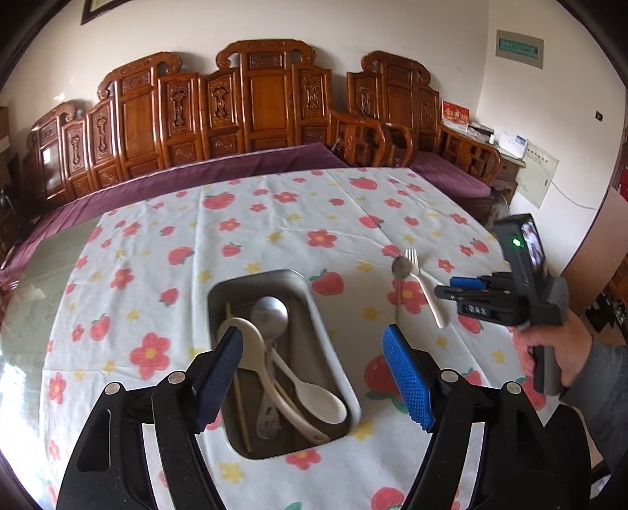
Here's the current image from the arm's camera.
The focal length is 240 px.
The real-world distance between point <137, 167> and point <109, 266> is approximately 95.2 cm.
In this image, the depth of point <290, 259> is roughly 39.7 cm.
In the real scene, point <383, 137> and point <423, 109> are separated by 89.7 cm, point to point.
